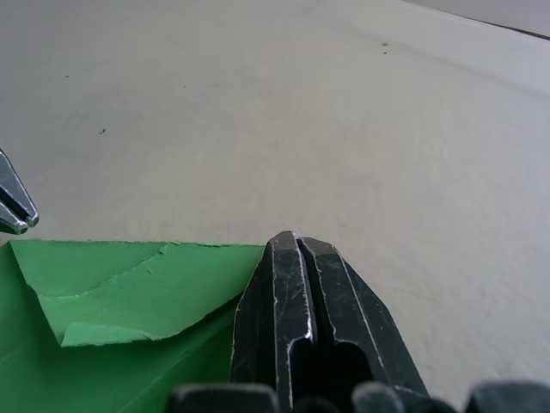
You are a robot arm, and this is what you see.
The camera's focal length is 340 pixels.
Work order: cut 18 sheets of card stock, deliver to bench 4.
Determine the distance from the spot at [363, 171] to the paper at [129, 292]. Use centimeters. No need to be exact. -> 9
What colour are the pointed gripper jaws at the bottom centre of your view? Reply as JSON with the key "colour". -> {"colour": "black"}
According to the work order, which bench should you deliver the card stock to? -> The card stock should be delivered to bench 4.
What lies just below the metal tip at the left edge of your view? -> A folded green sheet that looks like paper lies just below the metal tip.
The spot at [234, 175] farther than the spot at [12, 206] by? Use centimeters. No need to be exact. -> 3
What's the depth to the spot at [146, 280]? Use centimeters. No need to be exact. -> 10
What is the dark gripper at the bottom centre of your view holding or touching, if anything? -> The edge of a green sheet
